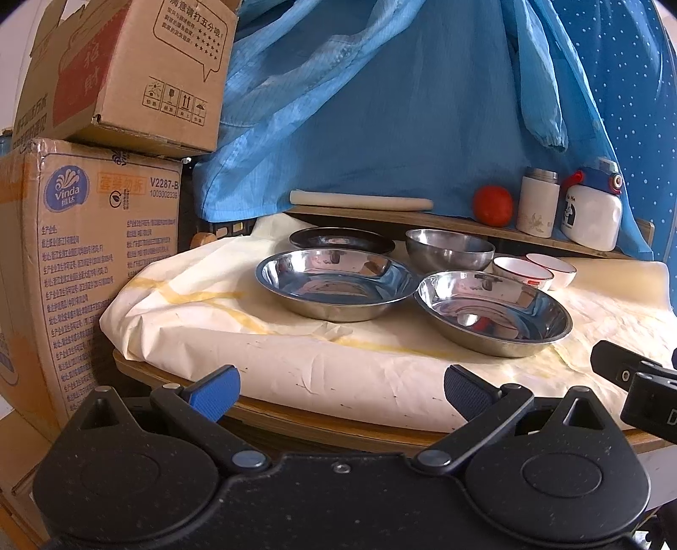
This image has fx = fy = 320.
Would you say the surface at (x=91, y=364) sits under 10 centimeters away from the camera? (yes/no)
No
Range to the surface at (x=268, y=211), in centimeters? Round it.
49 centimeters
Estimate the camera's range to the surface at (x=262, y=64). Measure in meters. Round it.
0.33 meters
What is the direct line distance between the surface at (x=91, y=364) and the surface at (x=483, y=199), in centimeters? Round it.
54 centimeters
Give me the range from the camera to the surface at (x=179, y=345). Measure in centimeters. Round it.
20 centimeters
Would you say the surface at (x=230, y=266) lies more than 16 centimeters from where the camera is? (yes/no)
Yes
